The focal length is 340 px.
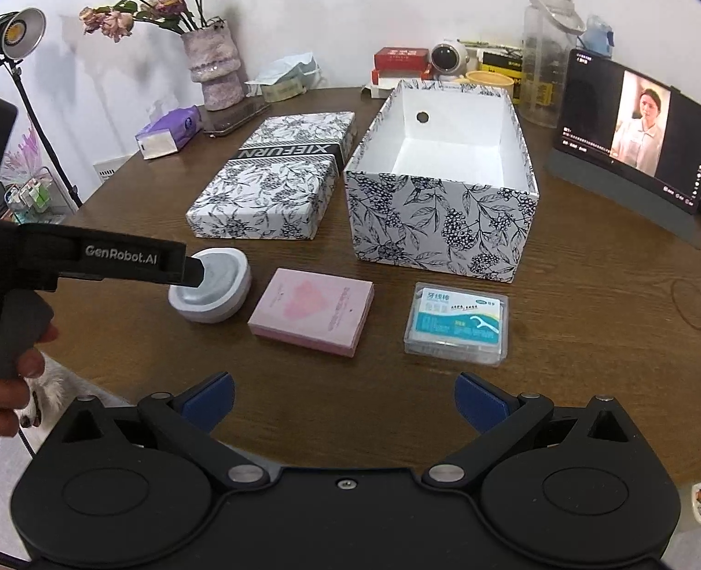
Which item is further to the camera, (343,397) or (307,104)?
(307,104)

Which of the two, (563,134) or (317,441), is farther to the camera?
(563,134)

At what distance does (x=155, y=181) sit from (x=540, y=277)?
60.1cm

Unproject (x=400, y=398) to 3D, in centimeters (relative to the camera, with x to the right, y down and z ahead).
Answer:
(3.7, 8.3, 24.0)

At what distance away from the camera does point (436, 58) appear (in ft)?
1.746

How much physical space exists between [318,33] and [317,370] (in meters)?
0.735

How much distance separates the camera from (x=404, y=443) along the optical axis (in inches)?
8.56

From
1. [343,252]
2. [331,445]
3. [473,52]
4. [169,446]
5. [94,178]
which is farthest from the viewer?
[94,178]

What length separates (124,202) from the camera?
0.503 metres

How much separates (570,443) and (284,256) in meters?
0.310

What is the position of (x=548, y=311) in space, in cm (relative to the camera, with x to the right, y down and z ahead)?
(17.7, 2.1, 27.1)

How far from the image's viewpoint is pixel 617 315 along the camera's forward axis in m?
0.257

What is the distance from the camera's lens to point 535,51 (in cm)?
41.2

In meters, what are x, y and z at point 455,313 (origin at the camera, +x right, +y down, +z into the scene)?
(0.079, 0.020, 0.250)

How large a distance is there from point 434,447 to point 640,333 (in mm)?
235

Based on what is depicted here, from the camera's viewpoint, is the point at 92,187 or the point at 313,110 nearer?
the point at 313,110

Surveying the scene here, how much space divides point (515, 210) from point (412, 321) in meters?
0.114

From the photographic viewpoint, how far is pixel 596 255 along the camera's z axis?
30.2 cm

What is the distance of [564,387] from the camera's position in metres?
0.227

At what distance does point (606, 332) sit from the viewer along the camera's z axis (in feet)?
0.816

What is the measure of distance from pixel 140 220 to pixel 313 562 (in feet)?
1.767

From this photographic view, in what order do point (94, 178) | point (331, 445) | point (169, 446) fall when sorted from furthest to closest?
point (94, 178) > point (331, 445) > point (169, 446)

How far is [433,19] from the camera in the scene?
551 millimetres
